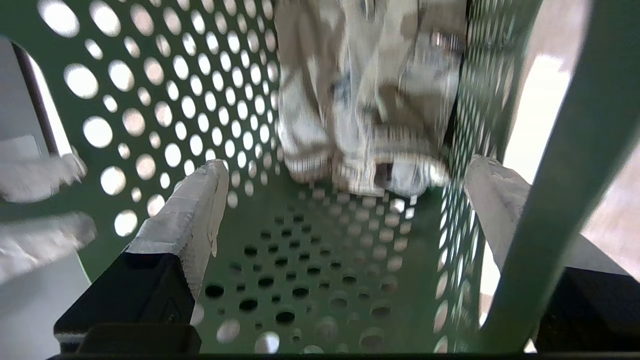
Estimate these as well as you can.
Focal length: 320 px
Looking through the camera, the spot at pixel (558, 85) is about 34.1 cm away.
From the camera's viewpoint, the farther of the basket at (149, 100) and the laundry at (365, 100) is the laundry.
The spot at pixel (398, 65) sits 31.0 cm from the camera.
